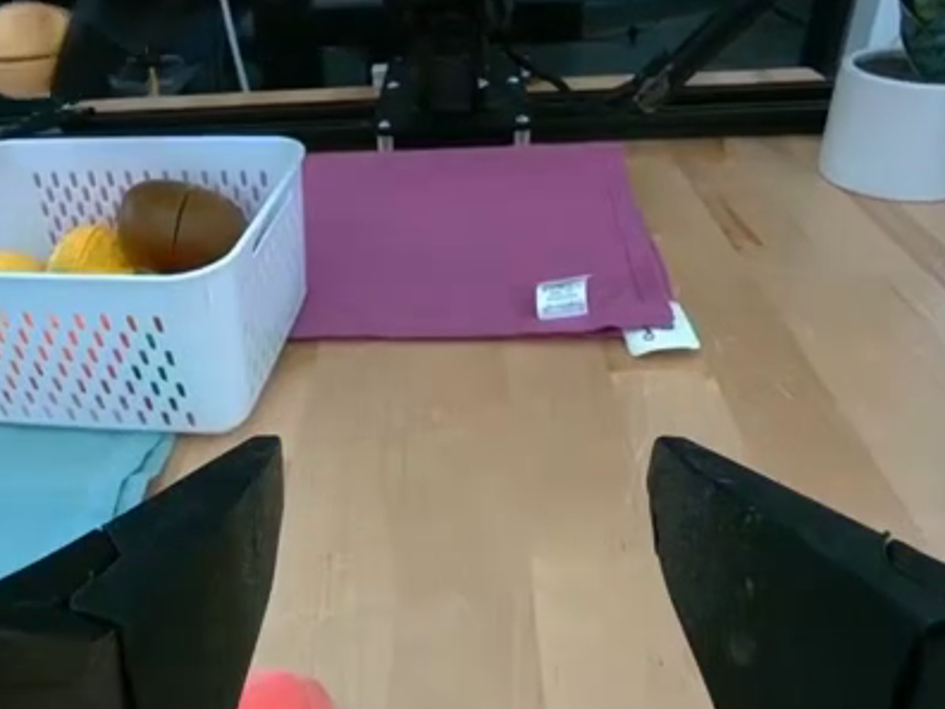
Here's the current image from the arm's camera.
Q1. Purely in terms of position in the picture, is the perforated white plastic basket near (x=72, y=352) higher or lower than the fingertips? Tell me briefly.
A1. The perforated white plastic basket near (x=72, y=352) is higher in the picture.

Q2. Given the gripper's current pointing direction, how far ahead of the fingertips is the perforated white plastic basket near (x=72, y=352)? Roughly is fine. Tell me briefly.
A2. I'd say 191 mm.

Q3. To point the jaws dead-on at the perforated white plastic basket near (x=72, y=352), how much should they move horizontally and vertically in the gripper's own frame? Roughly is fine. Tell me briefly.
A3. It's 142 mm left and 55 mm down.

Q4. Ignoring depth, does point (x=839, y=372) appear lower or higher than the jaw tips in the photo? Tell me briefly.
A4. In the photo, point (x=839, y=372) appears higher than the jaw tips.

